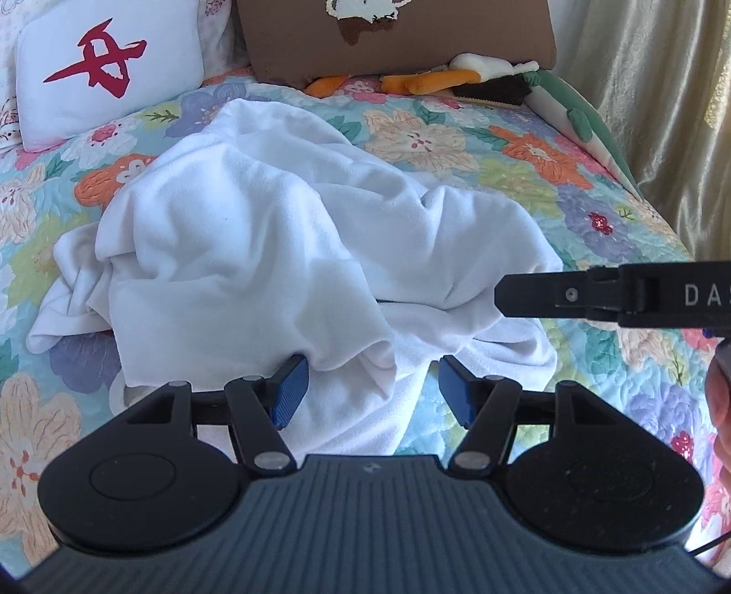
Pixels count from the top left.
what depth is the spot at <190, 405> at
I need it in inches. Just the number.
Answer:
3.1
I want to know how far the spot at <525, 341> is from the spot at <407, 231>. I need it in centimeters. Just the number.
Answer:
13.4
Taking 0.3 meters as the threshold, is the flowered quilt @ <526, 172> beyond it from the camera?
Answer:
Yes
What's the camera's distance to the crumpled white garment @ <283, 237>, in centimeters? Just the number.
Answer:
16.9
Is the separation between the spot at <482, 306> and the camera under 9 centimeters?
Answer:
No
